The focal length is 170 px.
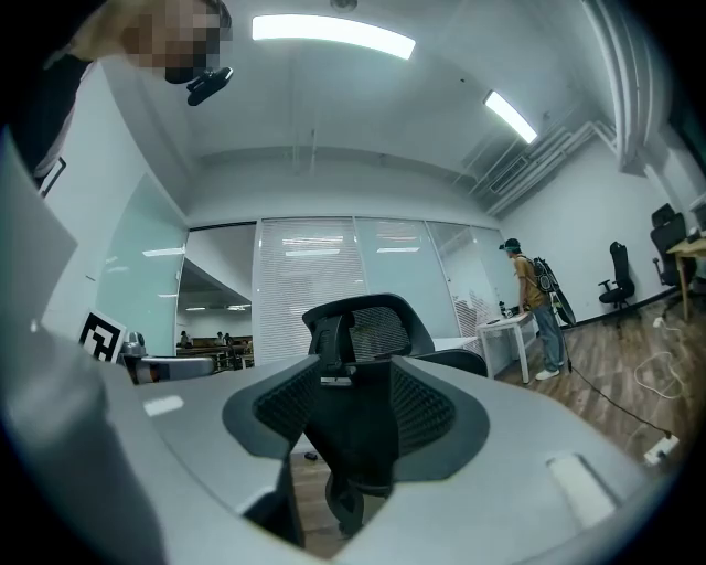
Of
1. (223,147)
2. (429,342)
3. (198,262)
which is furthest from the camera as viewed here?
(198,262)

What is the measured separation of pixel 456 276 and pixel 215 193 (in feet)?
10.924

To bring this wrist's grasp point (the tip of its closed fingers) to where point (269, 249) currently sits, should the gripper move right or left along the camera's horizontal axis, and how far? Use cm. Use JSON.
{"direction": "left", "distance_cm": 85.9}

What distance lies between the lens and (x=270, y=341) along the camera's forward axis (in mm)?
1357

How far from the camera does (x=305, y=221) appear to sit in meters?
1.807

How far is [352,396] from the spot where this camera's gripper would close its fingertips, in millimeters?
225

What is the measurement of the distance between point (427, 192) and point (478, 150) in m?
1.186

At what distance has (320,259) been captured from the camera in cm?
170.5

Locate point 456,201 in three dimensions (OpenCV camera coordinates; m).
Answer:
(1.868, -1.406, 2.591)

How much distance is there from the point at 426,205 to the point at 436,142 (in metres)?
0.982

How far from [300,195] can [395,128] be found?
1.539 meters

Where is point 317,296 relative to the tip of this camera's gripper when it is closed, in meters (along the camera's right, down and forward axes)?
(-0.340, 0.116, 1.475)

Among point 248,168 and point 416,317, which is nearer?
point 416,317

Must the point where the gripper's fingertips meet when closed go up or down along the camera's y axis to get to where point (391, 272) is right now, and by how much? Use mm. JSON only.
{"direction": "up", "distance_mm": 129}

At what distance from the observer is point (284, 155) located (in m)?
2.034

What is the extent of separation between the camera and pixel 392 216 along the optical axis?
2.067m

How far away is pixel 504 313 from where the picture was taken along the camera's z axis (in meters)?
1.653

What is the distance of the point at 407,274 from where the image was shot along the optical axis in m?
1.863

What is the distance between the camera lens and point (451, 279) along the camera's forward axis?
6.535 feet

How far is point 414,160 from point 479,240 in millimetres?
1742

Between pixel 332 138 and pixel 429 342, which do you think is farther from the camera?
pixel 332 138

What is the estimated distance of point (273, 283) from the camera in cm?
152.3

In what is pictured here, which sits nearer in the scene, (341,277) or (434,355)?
(434,355)

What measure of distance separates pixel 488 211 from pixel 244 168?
4.367 metres

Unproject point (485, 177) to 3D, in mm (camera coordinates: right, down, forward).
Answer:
(2350, -1803, 2216)

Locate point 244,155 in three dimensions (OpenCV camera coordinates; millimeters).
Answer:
(-1578, -1797, 1832)

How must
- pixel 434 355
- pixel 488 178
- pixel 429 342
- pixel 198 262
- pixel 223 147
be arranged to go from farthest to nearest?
pixel 488 178 > pixel 198 262 > pixel 223 147 > pixel 429 342 > pixel 434 355
